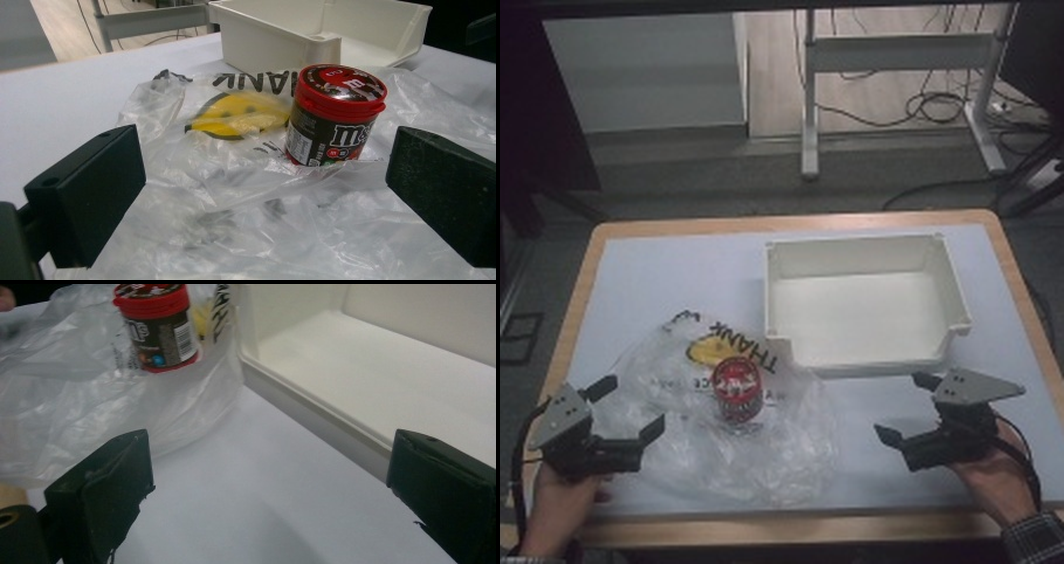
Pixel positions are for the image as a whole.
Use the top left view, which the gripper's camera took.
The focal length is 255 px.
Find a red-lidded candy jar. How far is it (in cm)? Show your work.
Pixel: (332, 114)
Opposite edges: (291, 110), (373, 125)
Apparent size = sqrt((373 - 291)^2 + (125 - 110)^2) = 83 px
Actual size: about 6.0 cm
Depth = focal length * actual size / apparent size = 255 * 6.0 / 83 = 18.4 cm
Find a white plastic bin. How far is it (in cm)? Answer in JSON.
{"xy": [327, 29], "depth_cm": 52.3}
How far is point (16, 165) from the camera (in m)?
0.206
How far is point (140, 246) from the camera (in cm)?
14.4
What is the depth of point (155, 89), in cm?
21.9
